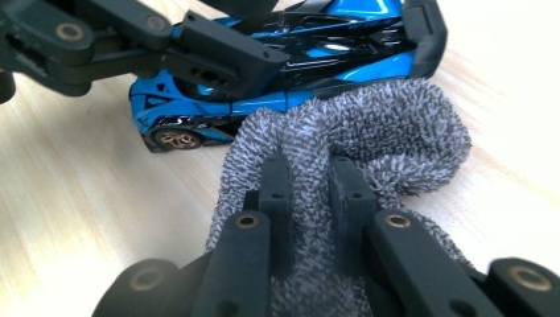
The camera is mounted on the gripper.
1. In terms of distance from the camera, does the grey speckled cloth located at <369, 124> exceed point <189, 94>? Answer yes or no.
no
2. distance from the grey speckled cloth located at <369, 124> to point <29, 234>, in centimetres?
Best guess: 17.9 cm.
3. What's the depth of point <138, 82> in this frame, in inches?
Depth: 5.9 in.
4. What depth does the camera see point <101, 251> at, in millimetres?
Roughly 139 mm.
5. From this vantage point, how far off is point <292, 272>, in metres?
About 0.072 m.
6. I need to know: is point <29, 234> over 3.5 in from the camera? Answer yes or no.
yes
